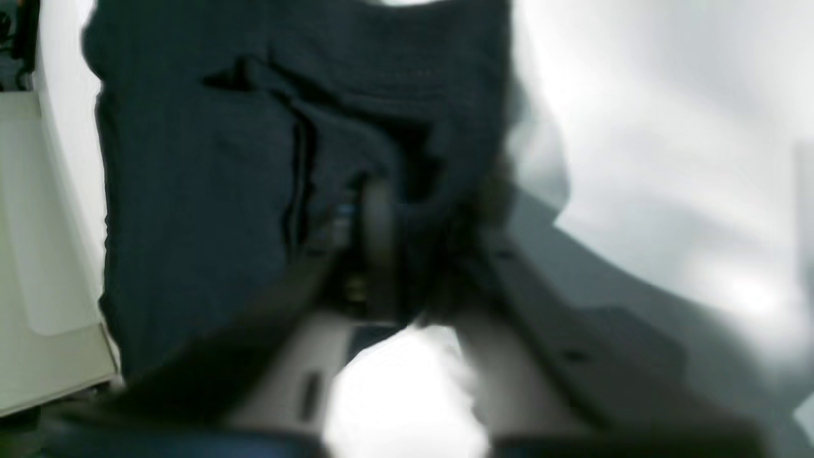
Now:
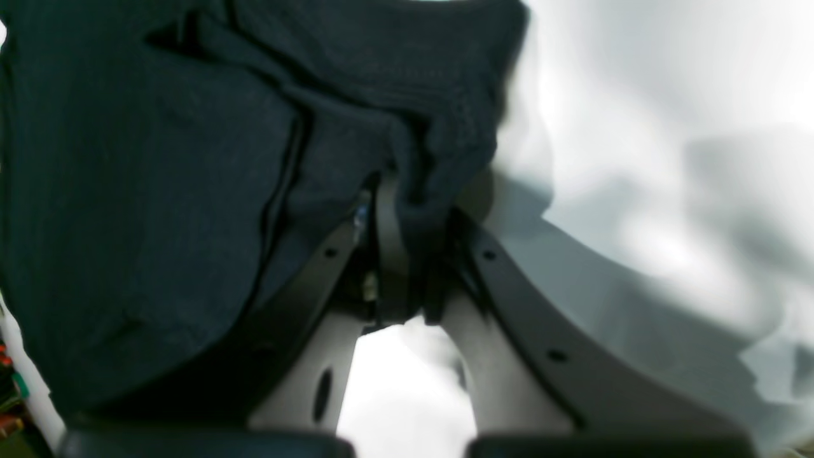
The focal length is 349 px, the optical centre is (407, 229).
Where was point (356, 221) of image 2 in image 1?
on the gripper
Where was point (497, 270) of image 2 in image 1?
on the gripper
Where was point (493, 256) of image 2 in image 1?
on the gripper
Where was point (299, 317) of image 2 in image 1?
on the gripper
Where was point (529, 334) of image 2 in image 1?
on the gripper
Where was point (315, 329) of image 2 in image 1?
on the gripper
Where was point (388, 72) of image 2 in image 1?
moved
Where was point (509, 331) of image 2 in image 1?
on the gripper
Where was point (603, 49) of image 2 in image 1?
out of view
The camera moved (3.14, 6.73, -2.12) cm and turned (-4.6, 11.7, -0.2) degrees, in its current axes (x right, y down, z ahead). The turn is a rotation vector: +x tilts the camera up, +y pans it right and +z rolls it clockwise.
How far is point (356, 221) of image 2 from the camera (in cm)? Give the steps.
Match in image 1: it moves with the camera, so can't triangulate
Depth by eye ~ 9.6 cm
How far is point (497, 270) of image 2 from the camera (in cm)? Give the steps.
Match in image 1: it moves with the camera, so can't triangulate
Depth by eye ~ 7.8 cm
